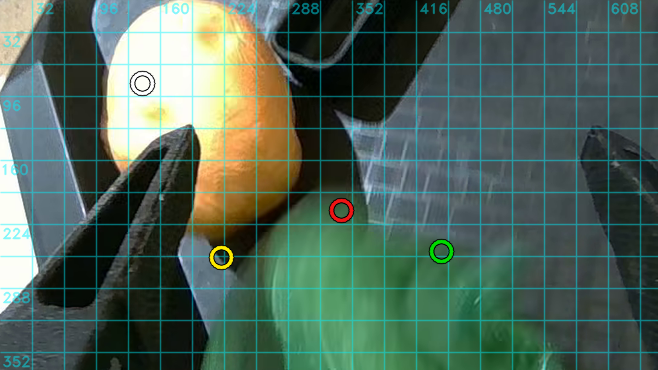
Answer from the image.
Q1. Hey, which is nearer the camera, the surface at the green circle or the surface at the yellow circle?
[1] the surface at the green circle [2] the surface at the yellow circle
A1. 1

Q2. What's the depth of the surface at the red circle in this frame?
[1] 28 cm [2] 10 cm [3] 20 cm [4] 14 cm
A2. 3

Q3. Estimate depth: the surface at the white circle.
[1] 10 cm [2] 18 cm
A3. 2

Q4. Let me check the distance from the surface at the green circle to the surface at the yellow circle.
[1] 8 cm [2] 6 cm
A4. 1

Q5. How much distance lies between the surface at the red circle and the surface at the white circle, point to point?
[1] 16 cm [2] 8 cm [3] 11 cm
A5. 2

